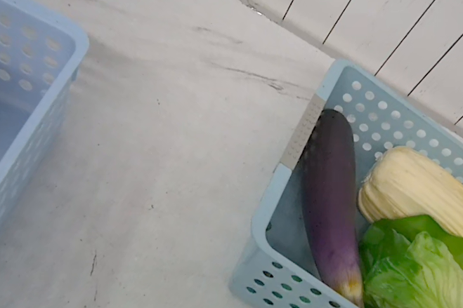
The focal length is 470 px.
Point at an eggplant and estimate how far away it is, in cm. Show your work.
Pixel: (329, 154)
Opposite edges: (303, 210), (356, 207)
Size in pixels = √((356 − 303)² + (210 − 207)²) = 53 px
Actual size ≈ 4.2 cm
Depth = focal length × actual size ÷ size in pixels = 470 × 4.2 ÷ 53 = 37.2 cm
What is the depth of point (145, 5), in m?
0.45
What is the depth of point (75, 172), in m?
0.34
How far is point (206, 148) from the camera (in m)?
0.41
